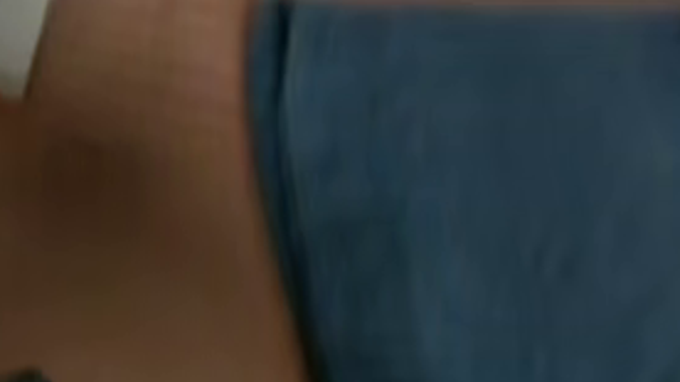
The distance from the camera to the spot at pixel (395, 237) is 33.8 centimetres.
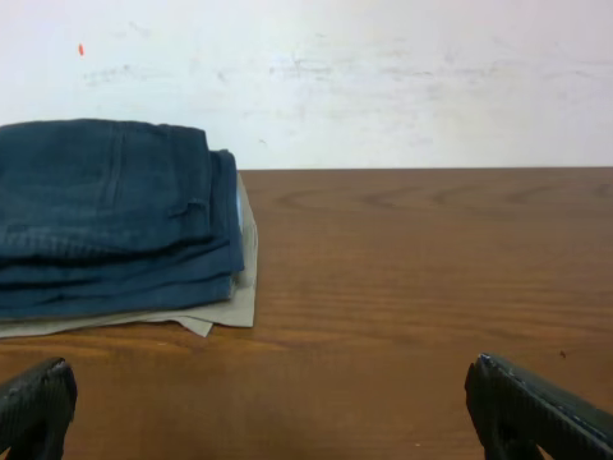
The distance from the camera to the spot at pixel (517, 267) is 43.6 centimetres.
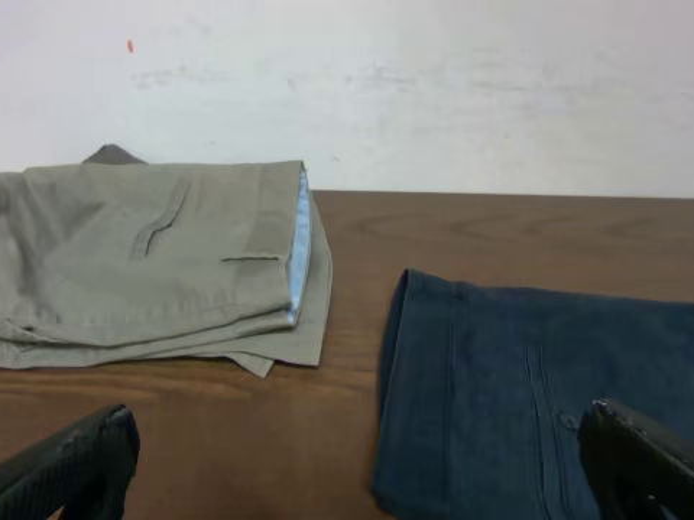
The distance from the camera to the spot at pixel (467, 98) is 55.3 centimetres.
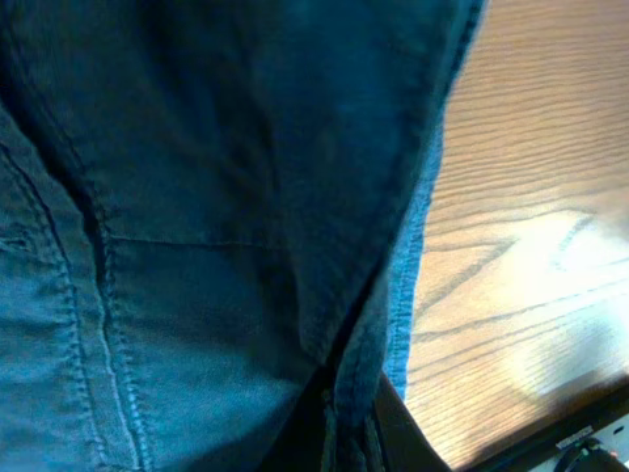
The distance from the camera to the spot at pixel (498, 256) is 30.1 centimetres.
